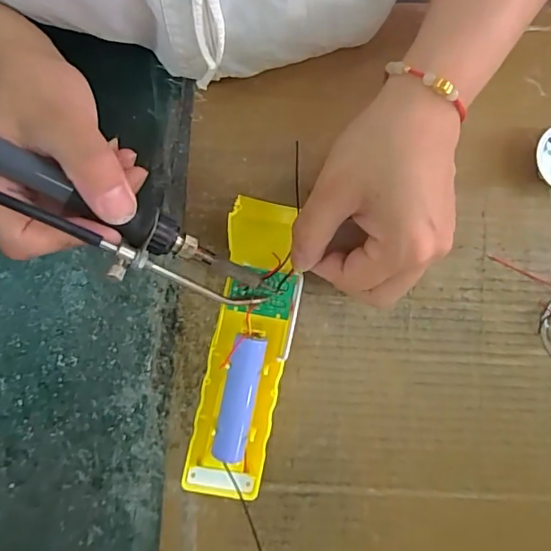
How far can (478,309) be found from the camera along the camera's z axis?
0.312 meters

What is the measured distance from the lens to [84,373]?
1.025 feet

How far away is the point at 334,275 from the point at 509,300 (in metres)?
0.123

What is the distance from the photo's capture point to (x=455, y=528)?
0.314 m

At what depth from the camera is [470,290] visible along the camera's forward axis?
31.1 cm

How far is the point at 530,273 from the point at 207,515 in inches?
9.24

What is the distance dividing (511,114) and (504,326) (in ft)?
0.439

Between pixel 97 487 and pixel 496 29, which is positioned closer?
pixel 496 29

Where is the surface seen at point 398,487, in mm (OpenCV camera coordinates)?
(71, 116, 314)

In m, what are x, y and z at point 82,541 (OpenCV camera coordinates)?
(-0.106, 0.141, 0.312)

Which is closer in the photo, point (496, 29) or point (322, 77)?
point (496, 29)

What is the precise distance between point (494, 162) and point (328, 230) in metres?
0.138

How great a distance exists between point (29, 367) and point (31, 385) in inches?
0.42

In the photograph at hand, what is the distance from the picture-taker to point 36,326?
0.310 metres

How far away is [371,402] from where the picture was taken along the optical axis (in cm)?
31.4

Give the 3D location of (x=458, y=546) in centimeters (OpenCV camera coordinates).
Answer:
(10.3, 14.7, 31.4)

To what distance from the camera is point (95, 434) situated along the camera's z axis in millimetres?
312

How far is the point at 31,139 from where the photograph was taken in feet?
0.704

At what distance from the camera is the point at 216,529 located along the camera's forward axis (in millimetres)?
309

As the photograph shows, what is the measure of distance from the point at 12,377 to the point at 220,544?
0.150 meters

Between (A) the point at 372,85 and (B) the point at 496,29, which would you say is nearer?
(B) the point at 496,29
